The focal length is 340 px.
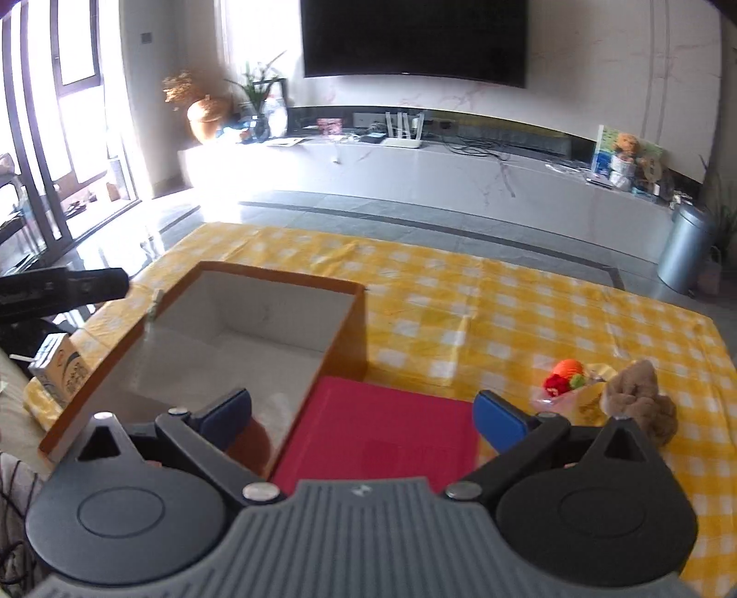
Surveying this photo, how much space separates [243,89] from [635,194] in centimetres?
228.9

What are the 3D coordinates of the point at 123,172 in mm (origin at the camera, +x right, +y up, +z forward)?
(-1876, 1087, 2063)

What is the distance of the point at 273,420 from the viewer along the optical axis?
345mm

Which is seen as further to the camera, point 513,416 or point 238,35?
point 238,35

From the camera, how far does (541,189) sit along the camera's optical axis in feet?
4.67

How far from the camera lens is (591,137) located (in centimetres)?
133.2

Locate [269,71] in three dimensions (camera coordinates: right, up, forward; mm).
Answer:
(-579, 1482, 1704)

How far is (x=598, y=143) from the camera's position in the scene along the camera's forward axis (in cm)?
132.4

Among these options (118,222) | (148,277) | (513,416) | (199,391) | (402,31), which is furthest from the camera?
(118,222)

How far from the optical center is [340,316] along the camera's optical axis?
367 millimetres

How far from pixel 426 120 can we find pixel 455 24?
589 millimetres

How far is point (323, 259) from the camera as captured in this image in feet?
1.93

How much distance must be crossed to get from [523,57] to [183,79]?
6.770ft

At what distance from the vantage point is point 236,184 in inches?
81.45

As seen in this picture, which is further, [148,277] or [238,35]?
[238,35]

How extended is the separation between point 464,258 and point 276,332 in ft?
1.14

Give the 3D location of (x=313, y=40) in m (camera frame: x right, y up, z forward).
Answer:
(-0.270, 1.484, 1.445)

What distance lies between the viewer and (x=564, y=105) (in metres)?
1.30

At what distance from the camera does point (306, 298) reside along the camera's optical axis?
368 mm

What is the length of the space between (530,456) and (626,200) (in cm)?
180.8

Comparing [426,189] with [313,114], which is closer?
[426,189]

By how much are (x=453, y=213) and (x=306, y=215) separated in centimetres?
74.5

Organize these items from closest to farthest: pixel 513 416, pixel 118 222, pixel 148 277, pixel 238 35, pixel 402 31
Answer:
1. pixel 513 416
2. pixel 148 277
3. pixel 402 31
4. pixel 238 35
5. pixel 118 222
